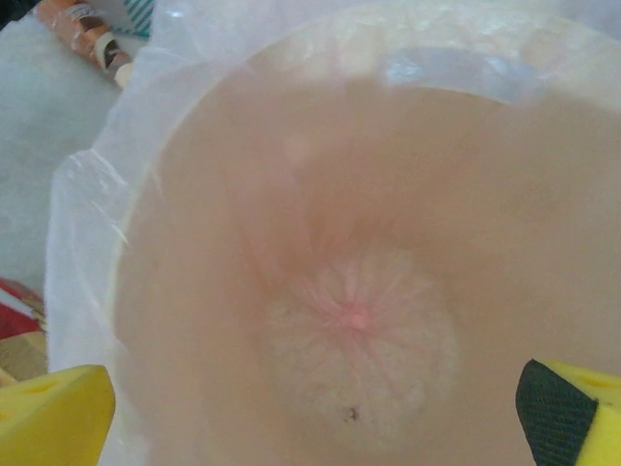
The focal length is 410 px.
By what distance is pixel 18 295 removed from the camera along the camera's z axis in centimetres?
37.7

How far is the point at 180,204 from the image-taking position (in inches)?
6.64

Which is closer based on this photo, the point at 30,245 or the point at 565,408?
the point at 565,408

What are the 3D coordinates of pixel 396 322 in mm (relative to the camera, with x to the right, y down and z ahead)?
(89, 93, 427)

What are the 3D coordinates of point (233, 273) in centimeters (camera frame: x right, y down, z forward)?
(-5.0, 2.6, 26.3)

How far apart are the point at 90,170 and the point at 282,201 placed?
0.496 ft

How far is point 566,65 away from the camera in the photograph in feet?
0.639

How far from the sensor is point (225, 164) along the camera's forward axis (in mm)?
189

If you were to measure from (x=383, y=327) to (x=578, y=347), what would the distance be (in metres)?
0.192

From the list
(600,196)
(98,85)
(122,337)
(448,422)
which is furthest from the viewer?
(98,85)

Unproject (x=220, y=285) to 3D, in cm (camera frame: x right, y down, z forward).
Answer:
(-5.3, 3.1, 24.2)

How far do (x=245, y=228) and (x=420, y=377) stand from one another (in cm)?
26.4

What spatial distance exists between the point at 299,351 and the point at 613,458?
1.200 feet

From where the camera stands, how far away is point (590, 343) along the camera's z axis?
25.3 cm

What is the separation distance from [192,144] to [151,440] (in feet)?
0.358

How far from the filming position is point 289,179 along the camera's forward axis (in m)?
0.252

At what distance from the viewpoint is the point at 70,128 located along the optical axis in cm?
49.8

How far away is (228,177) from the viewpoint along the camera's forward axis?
0.198 m

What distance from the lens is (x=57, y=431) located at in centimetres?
7.5

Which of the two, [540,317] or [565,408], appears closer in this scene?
[565,408]

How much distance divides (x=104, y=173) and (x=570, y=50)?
20.8cm

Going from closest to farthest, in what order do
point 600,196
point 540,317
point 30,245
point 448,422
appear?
point 600,196, point 540,317, point 448,422, point 30,245
